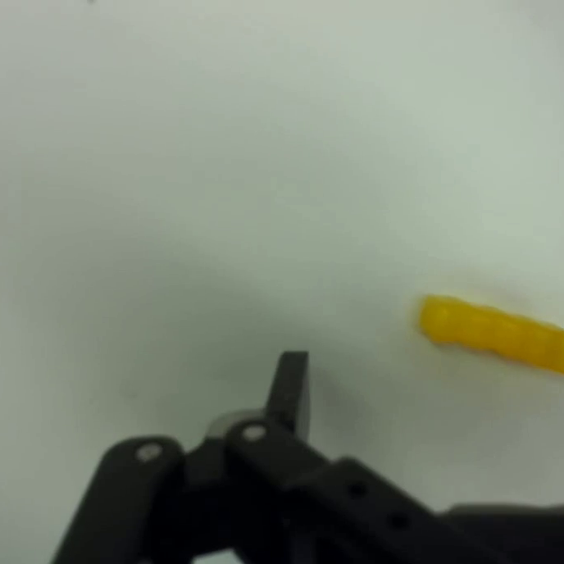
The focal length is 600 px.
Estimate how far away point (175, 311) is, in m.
0.173
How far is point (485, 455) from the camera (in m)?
0.200
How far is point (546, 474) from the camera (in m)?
0.206
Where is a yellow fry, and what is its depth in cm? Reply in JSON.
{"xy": [503, 334], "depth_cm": 18.1}
